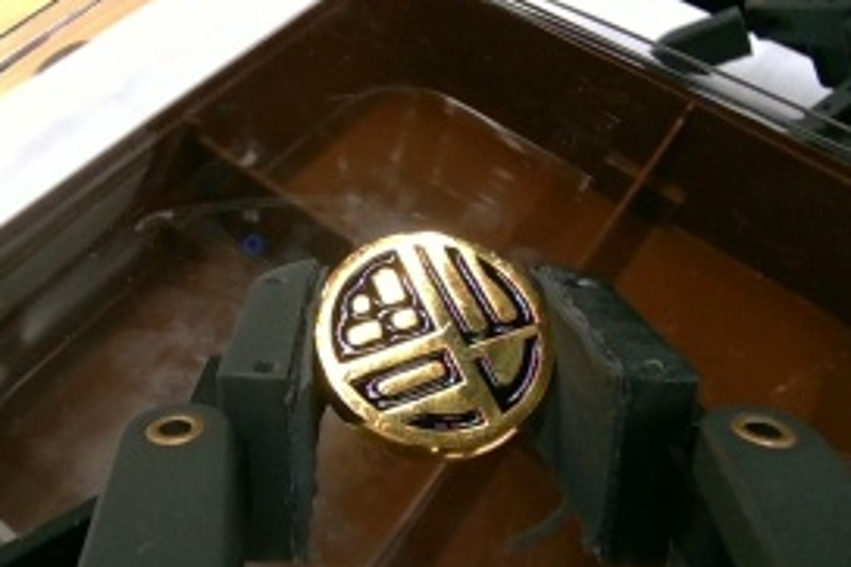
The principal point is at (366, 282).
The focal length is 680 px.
Q: Determine the 3D coordinates of the round gold knob in the camera frame, defined as x right, y down, z forward, and express them in millimeters.
A: [9, 8, 92]
